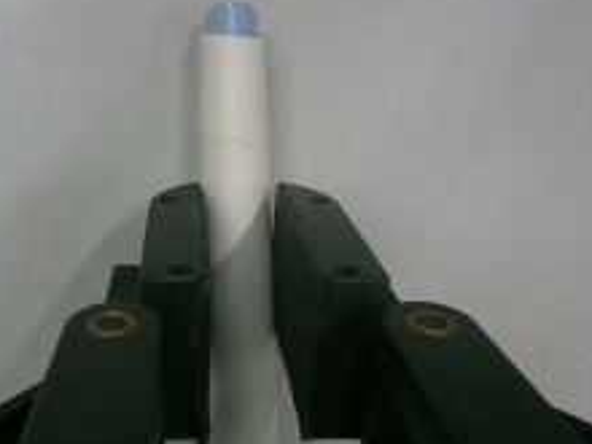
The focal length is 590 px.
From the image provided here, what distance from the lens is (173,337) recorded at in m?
0.069

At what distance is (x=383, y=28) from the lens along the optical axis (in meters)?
0.129

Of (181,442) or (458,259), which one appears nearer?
(181,442)

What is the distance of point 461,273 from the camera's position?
120 millimetres

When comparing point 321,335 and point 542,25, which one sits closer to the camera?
point 321,335

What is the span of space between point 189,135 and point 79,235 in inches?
1.15

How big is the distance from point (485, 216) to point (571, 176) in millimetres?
20

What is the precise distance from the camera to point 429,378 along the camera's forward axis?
0.059 m

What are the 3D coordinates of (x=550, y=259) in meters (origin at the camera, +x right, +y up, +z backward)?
(0.049, -0.008, -0.124)

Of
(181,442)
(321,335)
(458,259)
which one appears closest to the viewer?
(321,335)

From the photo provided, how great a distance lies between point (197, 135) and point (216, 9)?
2.4cm

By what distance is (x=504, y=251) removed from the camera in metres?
0.123

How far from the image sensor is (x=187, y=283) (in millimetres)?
70

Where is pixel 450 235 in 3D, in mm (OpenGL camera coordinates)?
(30, -3, -121)

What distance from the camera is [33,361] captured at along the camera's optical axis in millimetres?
100

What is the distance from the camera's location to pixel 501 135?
128mm

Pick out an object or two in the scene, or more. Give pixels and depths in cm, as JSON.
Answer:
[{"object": "slim white pen", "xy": [235, 168], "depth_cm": 10.0}]
